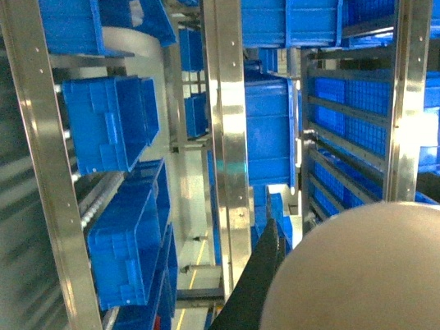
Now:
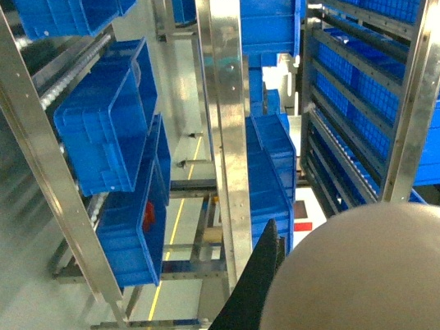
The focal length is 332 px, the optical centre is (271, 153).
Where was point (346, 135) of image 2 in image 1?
hidden
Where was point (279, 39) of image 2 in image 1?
[278, 175]
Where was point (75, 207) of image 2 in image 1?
[92, 321]
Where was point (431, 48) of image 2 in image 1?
[400, 179]
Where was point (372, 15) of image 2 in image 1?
[354, 147]
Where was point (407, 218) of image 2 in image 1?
on the gripper
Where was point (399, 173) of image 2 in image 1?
hidden
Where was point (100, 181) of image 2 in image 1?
[118, 294]
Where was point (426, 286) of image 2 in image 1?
on the gripper
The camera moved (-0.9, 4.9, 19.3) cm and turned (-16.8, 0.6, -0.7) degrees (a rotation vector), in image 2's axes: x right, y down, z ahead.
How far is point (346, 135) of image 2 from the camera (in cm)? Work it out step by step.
Same point in image 1: hidden, so can't triangulate
Depth ~ 153.2 cm
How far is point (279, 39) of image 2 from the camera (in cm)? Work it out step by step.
Same point in image 1: (278, 175)
Lens distortion: small
Corrected for the turn = (278, 175) rotated by (16.8, -0.6, 0.7) degrees = (275, 76)
Disparity in y = 76 - 39 = 37 px
Pixels from centre = 76 - 153 = -77 px
Depth = (focal length * move down - pixels from centre * move ahead) / disparity = (332 * 4.9 - (-77) * 19.3) / 37 = (1626.8 - (-1486.1)) / 37 = 3112.9 / 37 = 84.1 cm
